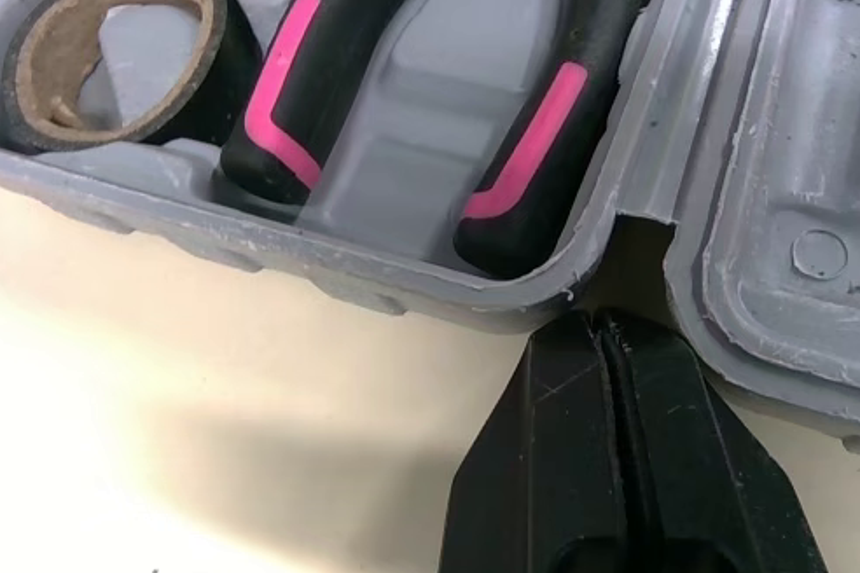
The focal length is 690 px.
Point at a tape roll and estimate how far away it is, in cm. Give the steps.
Location: (51, 62)
Edge pixels: (7, 57), (257, 43)
Size in pixels = √((257 - 7)² + (57 - 43)²) = 250 px
Physical size ≈ 4.3 cm
Distance from the camera = focal length × physical size / size in pixels = 690 × 4.3 / 250 = 11.9 cm
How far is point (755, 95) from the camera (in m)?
0.092
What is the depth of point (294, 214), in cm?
10.8
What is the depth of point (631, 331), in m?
0.085
